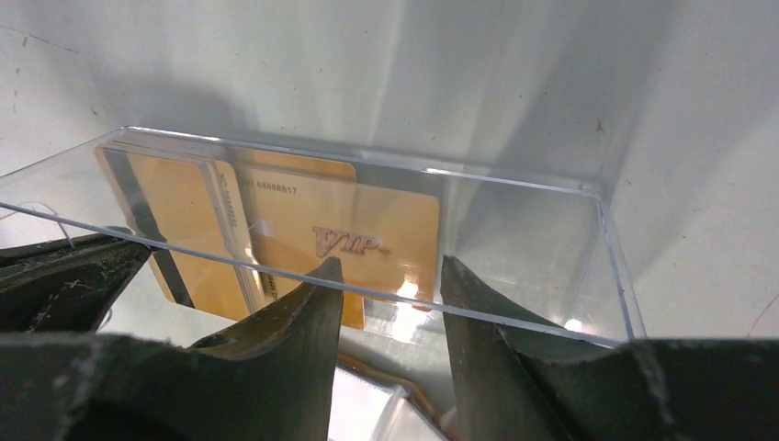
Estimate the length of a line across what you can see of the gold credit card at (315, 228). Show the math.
Real span ≈ 7.5 cm
Endpoints: (248, 217), (437, 250)
Span in pixels = √((437 - 248)² + (250 - 217)²) = 192 px
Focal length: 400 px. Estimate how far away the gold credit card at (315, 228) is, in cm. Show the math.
Distance from the camera = focal length × real span / span in pixels = 400 × 7.5 / 192 = 15.6 cm
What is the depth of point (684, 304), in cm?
13.4
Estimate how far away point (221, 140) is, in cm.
16.0
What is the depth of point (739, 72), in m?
0.094
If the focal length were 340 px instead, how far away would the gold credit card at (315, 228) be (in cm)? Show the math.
Distance from the camera = focal length × real span / span in pixels = 340 × 7.5 / 192 = 13.3 cm
